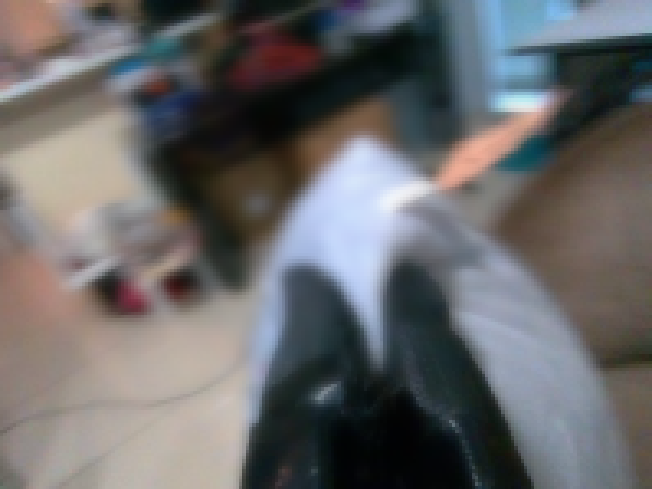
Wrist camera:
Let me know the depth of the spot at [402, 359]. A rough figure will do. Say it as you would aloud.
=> six centimetres
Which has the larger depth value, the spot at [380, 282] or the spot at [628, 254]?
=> the spot at [628, 254]
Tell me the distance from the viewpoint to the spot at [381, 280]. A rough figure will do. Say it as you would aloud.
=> eight centimetres
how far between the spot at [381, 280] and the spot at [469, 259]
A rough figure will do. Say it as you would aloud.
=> six centimetres
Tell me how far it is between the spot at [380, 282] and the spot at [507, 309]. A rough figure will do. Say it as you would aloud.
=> six centimetres
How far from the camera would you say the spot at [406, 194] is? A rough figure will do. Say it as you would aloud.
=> eleven centimetres
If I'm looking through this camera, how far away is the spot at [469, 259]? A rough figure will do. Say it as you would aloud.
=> twelve centimetres
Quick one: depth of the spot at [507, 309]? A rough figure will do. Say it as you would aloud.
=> twelve centimetres
